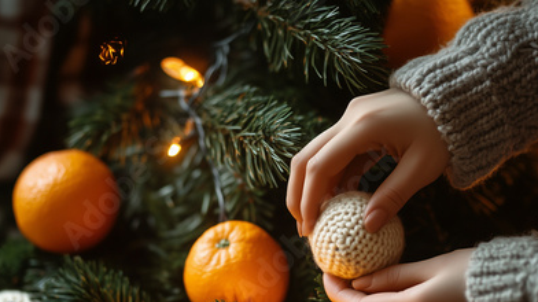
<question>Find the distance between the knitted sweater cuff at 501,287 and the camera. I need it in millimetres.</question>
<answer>That's 440 millimetres.</answer>
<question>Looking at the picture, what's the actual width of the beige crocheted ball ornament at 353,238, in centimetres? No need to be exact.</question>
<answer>I'd estimate 6 centimetres.</answer>
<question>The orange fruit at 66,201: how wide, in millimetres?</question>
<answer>Somewhere near 86 millimetres.</answer>
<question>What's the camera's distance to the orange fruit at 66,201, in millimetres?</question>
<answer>Roughly 588 millimetres.</answer>
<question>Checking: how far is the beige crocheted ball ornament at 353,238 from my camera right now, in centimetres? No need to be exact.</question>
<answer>Approximately 47 centimetres.</answer>
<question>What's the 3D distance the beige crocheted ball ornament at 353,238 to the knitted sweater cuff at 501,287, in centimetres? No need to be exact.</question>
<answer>Looks like 10 centimetres.</answer>
